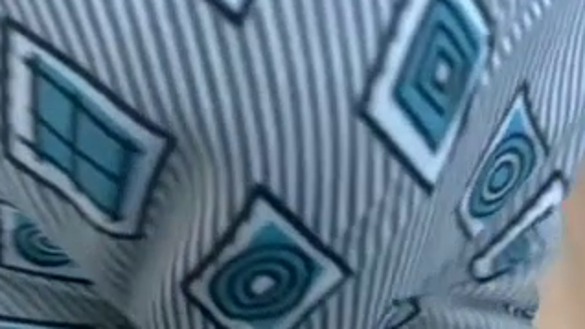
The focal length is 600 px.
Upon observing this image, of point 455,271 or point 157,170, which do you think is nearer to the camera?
point 157,170

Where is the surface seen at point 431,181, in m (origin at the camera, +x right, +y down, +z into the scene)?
(0.015, 0.002, 0.069)

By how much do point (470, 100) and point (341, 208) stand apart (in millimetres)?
18

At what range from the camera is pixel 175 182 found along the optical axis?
0.062 metres

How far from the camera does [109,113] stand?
0.195 ft

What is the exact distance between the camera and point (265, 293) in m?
0.066

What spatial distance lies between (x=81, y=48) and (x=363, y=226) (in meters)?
0.035

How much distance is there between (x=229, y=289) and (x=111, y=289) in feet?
0.053

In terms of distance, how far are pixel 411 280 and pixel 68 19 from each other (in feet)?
0.164

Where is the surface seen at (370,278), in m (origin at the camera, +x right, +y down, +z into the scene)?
(0.009, 0.013, 0.071)

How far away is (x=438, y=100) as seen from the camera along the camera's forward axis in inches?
2.65

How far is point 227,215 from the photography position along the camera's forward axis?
62 mm

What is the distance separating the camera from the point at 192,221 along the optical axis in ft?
0.205

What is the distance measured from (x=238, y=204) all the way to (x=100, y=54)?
0.021 m

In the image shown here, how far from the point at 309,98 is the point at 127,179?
0.021 meters

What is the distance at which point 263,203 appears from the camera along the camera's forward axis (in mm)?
62

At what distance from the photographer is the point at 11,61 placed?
0.189ft

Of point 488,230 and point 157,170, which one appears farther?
point 488,230

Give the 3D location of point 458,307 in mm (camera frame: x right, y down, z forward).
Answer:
(23, 21, 88)

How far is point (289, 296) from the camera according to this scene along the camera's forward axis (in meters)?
0.068

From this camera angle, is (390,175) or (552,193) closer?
(390,175)
